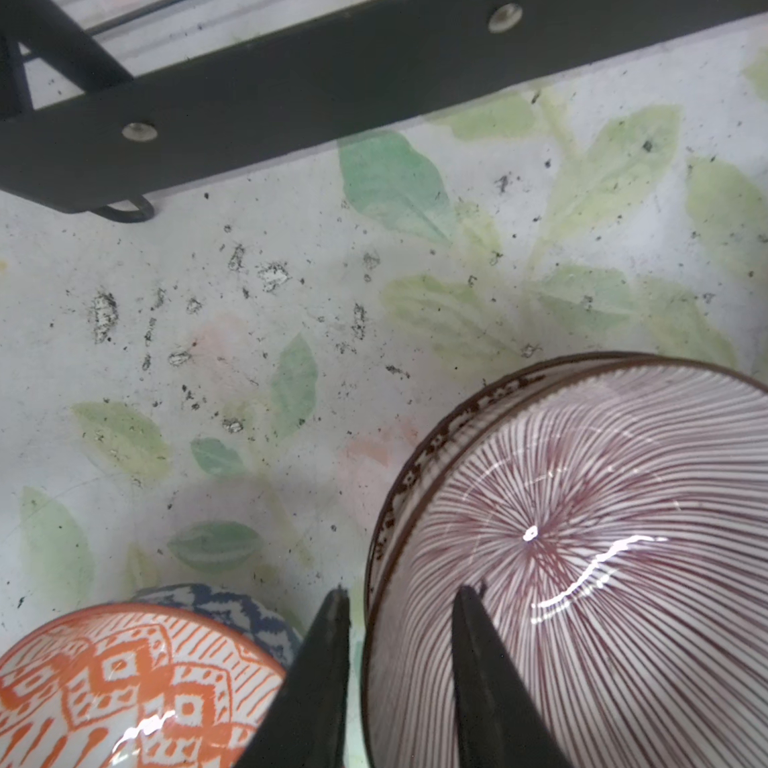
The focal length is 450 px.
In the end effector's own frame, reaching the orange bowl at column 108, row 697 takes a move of 4.1 inches left, 3.4 inches down and 1.4 inches forward.
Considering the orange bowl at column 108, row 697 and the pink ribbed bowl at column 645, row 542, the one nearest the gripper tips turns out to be the pink ribbed bowl.
